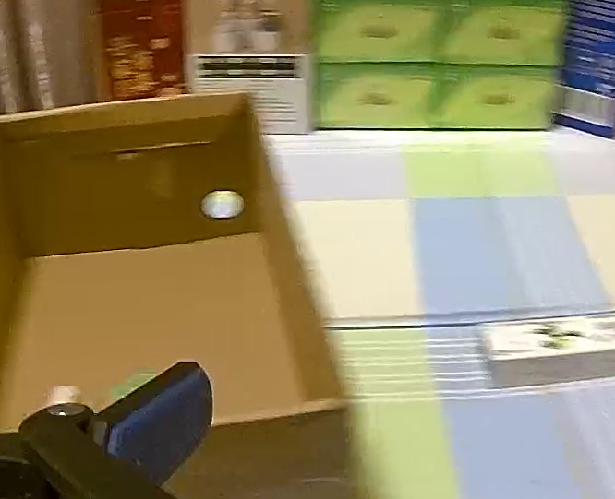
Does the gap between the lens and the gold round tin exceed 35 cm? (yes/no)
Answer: This photo doesn't show any gold round tin.
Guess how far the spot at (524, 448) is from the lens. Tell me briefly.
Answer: Roughly 38.1 cm from the viewpoint.
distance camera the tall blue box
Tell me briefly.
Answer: About 65.6 cm from the camera.
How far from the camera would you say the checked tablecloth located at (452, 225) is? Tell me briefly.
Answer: 59.2 cm or so.
